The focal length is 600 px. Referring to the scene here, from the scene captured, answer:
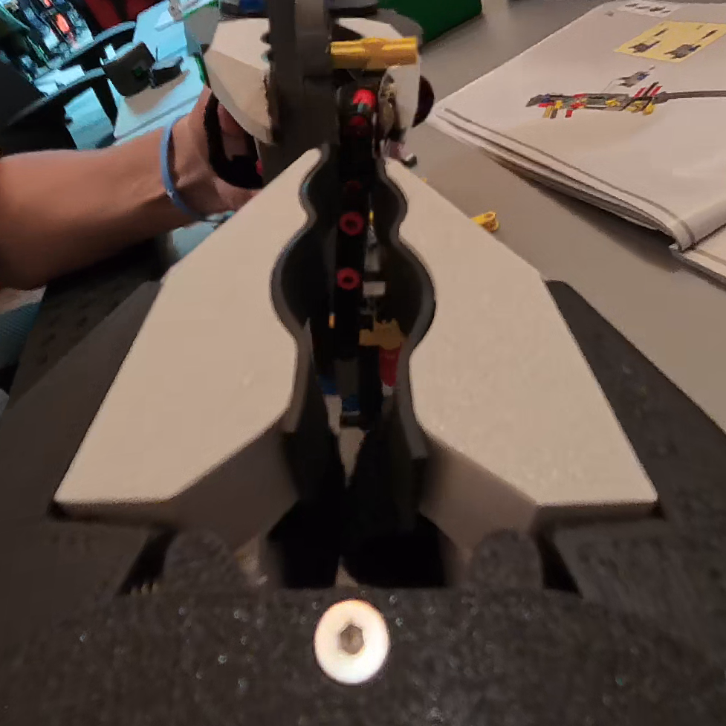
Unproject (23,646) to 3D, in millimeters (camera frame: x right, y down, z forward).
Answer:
(-30, 23, 60)

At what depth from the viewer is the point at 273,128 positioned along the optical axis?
0.158 metres

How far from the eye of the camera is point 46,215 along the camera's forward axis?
0.400 m

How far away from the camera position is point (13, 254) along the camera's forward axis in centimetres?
41.8

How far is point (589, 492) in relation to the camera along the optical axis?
70 millimetres

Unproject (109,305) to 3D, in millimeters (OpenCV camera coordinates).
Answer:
(-163, -42, 385)

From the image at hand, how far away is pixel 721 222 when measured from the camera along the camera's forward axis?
248 millimetres

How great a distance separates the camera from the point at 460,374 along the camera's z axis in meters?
0.081

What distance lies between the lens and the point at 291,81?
14.8 cm

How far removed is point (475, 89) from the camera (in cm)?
43.1

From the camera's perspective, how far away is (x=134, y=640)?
0.056 meters

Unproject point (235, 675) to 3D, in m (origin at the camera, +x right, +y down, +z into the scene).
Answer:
(-0.010, 0.023, 0.054)
